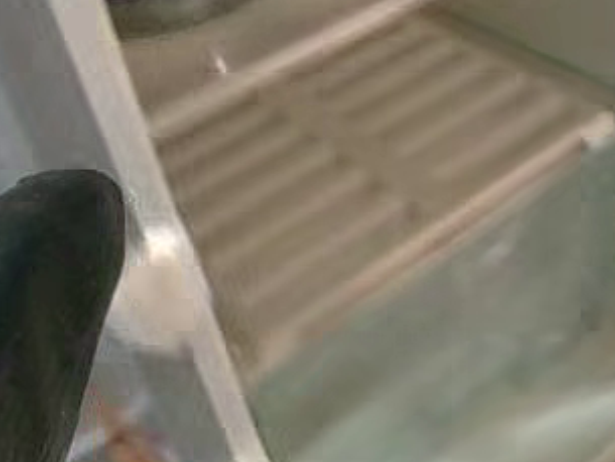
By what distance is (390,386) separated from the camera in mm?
628

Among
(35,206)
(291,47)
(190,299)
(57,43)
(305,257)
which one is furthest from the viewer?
(305,257)

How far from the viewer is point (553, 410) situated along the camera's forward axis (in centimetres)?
71.7

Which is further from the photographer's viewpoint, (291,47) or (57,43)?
(291,47)

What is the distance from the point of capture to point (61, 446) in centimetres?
8.8

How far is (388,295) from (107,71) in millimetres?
322

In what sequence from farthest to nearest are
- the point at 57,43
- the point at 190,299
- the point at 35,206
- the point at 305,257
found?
the point at 305,257
the point at 190,299
the point at 57,43
the point at 35,206

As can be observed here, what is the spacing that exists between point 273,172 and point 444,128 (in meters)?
0.142

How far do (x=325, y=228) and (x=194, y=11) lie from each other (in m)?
0.192

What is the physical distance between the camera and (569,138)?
0.622m

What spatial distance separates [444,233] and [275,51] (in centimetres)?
20.1

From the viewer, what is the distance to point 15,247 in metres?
0.076

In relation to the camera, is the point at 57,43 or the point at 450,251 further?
the point at 450,251

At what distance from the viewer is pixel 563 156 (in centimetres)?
61.2

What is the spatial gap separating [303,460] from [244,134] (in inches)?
10.20

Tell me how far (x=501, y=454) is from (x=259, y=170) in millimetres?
309

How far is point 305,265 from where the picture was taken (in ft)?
1.806

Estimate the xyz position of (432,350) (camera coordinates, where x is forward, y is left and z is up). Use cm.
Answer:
(63.8, -9.6, -9.0)

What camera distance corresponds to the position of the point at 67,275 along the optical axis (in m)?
0.084

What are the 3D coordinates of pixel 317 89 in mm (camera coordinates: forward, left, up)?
(721, -9, 125)

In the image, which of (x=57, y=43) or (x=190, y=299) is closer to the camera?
(x=57, y=43)

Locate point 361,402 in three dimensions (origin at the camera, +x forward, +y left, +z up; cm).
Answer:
(61.5, -4.0, -12.5)

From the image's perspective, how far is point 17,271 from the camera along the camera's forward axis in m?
0.073
